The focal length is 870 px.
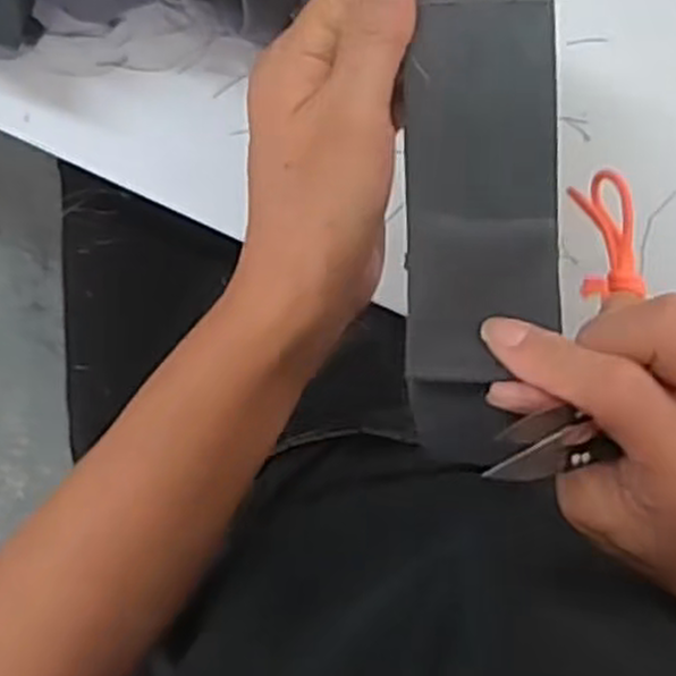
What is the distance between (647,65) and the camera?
40.7cm

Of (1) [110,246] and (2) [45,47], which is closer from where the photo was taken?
(2) [45,47]

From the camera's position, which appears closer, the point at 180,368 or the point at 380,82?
the point at 380,82

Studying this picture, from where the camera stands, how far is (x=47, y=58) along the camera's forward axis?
0.424 meters

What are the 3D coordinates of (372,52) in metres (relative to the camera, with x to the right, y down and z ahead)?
(0.010, -0.083, 0.247)

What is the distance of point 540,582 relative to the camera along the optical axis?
26.4 cm

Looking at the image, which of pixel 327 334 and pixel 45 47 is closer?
pixel 327 334

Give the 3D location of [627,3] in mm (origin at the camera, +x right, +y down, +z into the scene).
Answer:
(138, -160, 403)

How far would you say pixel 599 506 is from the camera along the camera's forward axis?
0.260 metres

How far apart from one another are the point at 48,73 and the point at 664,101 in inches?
11.91

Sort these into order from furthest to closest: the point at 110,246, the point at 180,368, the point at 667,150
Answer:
the point at 110,246 → the point at 667,150 → the point at 180,368

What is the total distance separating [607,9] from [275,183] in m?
0.234

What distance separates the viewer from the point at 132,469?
284 mm

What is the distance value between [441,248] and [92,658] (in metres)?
0.177

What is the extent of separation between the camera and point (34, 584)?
0.945 feet

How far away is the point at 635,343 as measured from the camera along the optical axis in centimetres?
23.1

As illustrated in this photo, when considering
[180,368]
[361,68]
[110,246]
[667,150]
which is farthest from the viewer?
[110,246]

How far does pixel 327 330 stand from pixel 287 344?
0.020m

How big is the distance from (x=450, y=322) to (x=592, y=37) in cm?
22.5

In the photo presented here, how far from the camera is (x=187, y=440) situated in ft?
0.910

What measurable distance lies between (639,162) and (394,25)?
208 millimetres

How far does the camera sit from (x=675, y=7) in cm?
40.3

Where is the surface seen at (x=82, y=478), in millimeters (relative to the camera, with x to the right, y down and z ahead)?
(-86, 47, 299)
